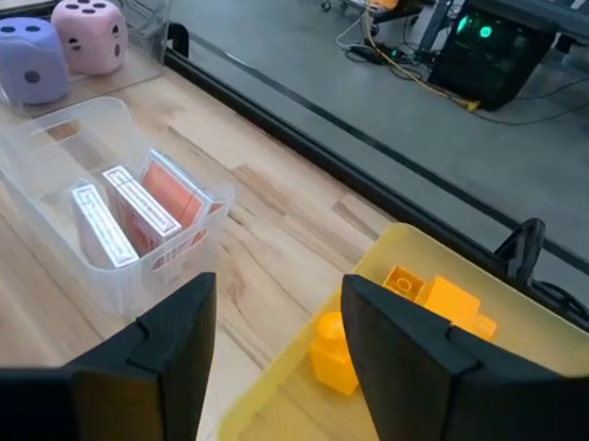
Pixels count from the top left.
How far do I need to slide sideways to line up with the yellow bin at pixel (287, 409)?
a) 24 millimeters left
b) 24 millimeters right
b
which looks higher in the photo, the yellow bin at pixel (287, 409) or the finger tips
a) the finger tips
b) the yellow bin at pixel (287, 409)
a
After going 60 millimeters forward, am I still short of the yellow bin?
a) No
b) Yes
b
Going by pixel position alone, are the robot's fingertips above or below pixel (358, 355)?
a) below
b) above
b
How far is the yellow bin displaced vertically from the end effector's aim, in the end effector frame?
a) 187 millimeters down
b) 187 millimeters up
a
